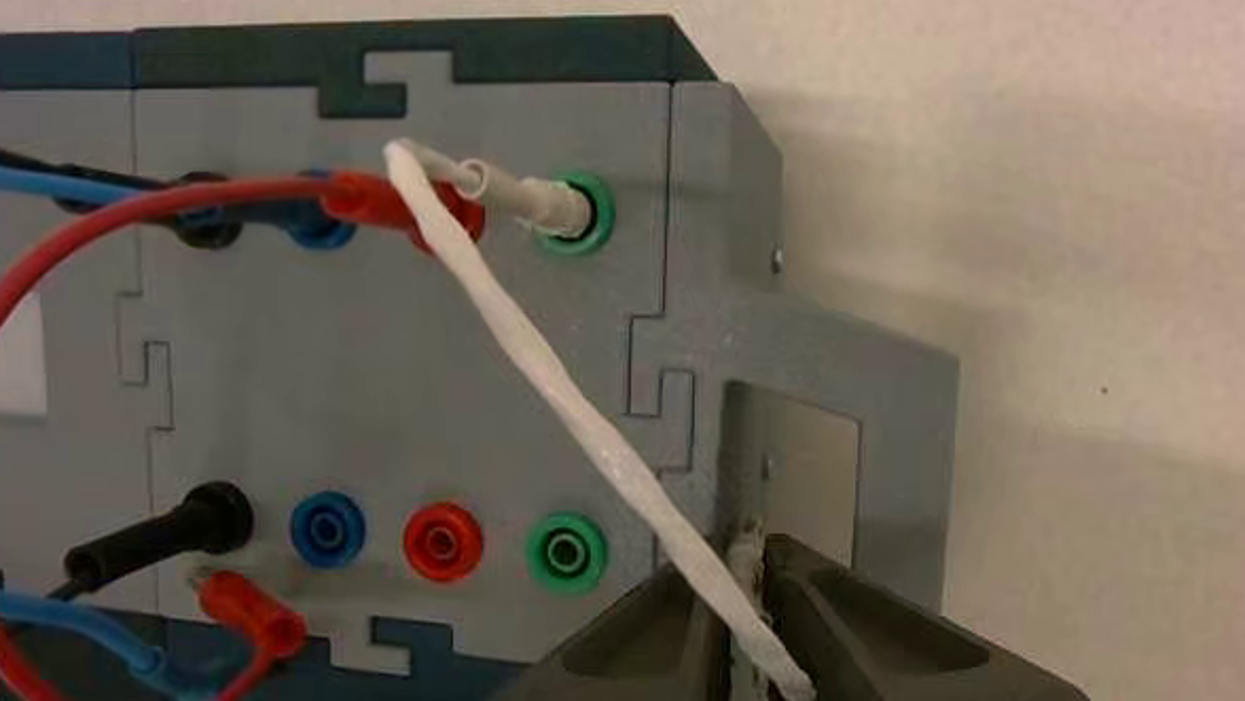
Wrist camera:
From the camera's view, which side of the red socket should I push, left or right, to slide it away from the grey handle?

Right.

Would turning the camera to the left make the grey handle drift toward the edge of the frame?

Yes.

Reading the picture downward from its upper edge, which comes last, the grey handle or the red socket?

The red socket.

